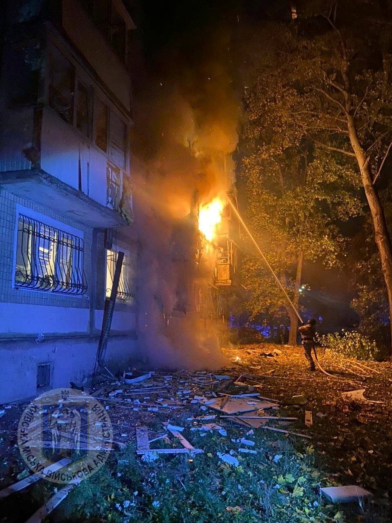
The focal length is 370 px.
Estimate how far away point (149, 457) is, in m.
4.109
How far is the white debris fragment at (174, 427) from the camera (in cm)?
518.0
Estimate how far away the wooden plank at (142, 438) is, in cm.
469.5
